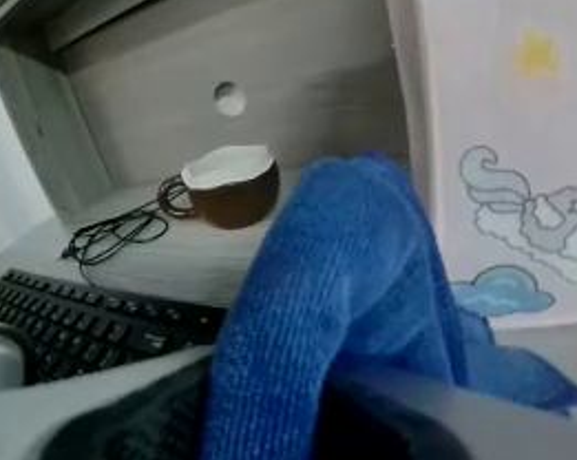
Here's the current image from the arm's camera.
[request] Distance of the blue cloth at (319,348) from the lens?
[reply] about 7.8 cm
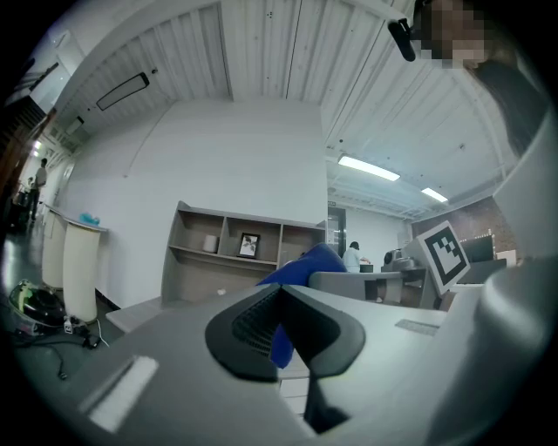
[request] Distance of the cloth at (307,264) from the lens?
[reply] about 15.8 cm
